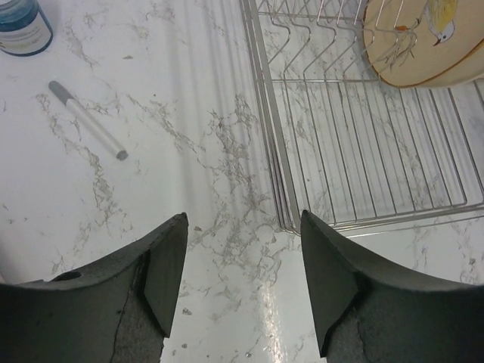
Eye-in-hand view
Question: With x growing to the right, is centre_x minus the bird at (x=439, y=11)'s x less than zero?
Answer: yes

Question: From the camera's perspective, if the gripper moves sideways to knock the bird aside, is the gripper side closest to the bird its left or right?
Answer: right

